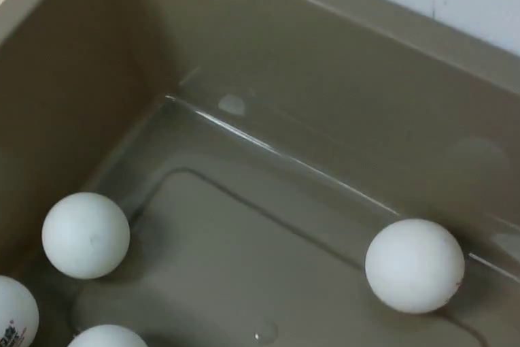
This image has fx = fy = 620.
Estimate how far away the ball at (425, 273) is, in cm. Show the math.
Physical size: about 3.9 cm
Edges: (376, 236), (453, 294)
Apparent size = sqrt((453 - 376)^2 + (294 - 236)^2) = 96 px
Depth = focal length * physical size / apparent size = 620 * 3.9 / 96 = 25.2 cm
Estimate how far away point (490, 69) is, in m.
0.217
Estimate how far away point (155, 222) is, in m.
0.308
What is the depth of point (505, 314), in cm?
27.3
